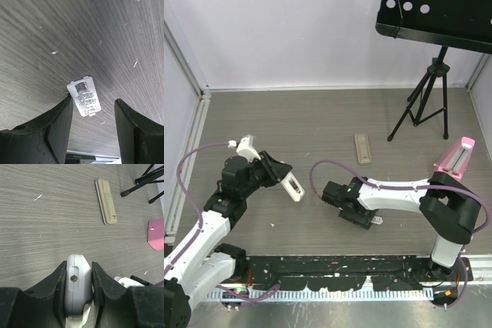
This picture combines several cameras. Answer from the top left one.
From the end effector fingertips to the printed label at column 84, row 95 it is 0.9 centimeters.
